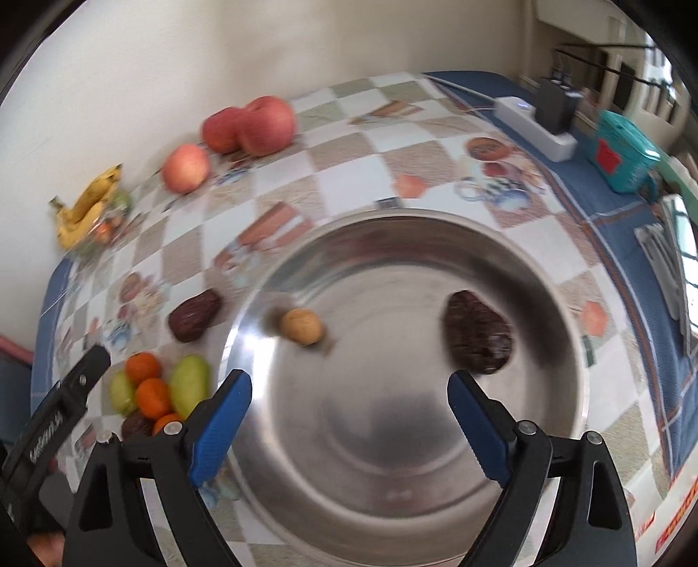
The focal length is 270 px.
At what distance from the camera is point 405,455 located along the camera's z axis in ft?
0.473

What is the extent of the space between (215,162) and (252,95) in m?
0.144

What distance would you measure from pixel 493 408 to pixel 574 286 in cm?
16.1

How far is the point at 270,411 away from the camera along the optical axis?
0.168 metres

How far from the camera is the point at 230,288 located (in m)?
0.220

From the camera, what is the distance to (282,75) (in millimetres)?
316

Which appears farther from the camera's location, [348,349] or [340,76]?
[340,76]

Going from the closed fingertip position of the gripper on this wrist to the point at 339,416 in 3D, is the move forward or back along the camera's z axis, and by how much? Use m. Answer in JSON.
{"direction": "forward", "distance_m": 0.033}

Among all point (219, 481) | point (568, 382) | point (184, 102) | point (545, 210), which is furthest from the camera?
point (184, 102)

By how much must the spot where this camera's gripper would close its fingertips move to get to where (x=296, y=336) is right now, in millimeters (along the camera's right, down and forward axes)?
(-34, -13, 41)

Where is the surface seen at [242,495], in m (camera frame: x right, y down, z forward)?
(-0.064, 0.118, 0.120)

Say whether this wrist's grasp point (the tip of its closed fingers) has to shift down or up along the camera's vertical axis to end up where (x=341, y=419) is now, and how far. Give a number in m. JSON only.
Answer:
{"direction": "down", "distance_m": 0.041}

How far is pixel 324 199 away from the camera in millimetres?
231

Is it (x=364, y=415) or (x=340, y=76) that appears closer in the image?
(x=364, y=415)

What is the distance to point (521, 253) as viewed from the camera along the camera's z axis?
147mm

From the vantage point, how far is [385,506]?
0.131 m

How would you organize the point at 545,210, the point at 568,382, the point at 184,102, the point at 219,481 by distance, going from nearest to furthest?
the point at 568,382
the point at 219,481
the point at 545,210
the point at 184,102

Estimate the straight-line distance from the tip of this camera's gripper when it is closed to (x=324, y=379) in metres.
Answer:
0.051

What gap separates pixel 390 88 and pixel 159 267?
1.335ft

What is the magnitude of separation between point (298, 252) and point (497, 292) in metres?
0.141

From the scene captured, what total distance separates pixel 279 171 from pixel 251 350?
0.652 ft

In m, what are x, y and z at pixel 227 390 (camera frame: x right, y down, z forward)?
(-0.047, 0.035, 0.093)

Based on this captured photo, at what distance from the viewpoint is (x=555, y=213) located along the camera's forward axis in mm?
184

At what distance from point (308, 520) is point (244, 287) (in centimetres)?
18.6

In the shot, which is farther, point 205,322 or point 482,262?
point 205,322

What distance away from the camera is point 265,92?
1.100ft

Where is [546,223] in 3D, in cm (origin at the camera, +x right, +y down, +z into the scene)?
(17.7, -6.8, 18.4)
